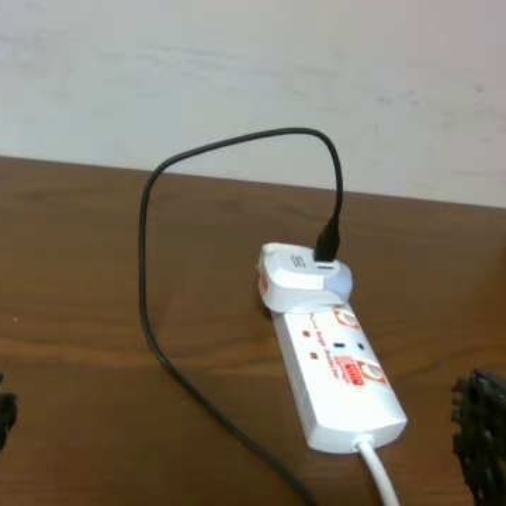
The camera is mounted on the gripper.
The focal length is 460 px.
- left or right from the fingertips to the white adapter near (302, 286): right
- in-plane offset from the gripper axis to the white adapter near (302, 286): 6 cm to the right, 10 cm down
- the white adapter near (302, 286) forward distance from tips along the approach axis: 24 cm
